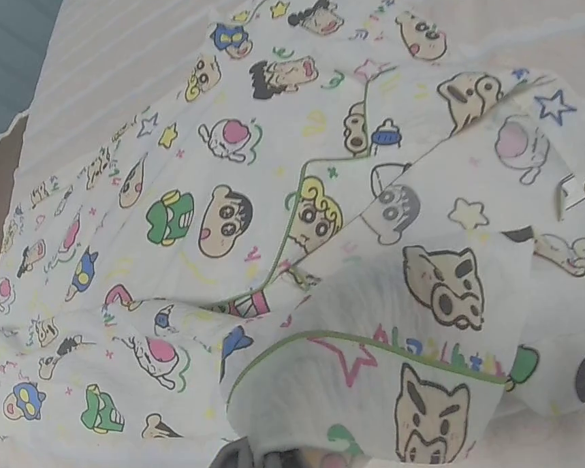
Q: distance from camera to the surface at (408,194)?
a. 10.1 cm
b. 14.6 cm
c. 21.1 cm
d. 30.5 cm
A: c
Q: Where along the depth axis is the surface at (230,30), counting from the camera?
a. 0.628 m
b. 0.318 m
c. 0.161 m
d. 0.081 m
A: b
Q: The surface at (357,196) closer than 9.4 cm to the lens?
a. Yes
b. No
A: b
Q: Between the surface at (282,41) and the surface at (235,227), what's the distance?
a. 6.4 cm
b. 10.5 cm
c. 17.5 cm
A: c
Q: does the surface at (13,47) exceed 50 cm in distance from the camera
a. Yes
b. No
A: a
